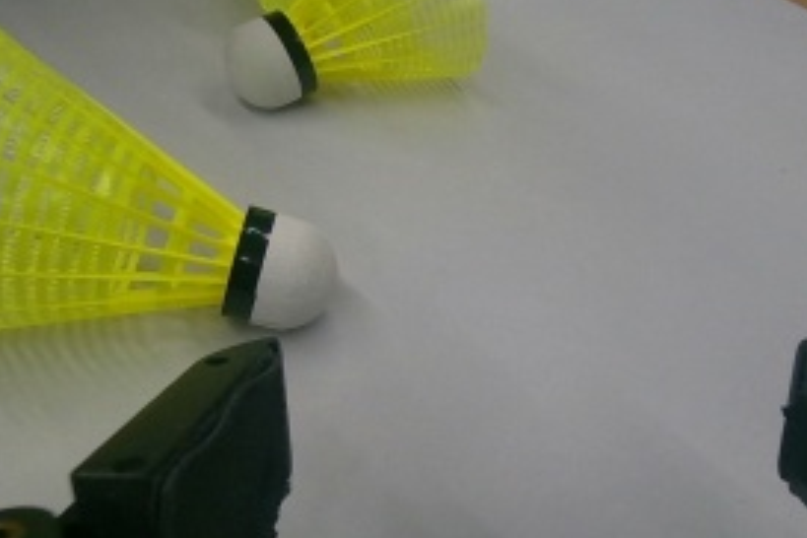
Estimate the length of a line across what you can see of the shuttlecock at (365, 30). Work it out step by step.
Physical size ≈ 8.3 cm
Opposite edges: (228, 54), (482, 10)
Apparent size = √((482 − 228)² + (54 − 10)²) = 258 px
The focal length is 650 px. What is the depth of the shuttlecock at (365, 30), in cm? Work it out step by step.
Distance from the camera = focal length × physical size ÷ apparent size = 650 × 8.3 ÷ 258 = 20.9 cm
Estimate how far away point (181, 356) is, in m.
0.148
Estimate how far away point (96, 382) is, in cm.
14.0
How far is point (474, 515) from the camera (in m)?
0.135
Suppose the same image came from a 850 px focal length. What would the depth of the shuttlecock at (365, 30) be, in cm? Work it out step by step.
Distance from the camera = focal length × physical size ÷ apparent size = 850 × 8.3 ÷ 258 = 27.3 cm
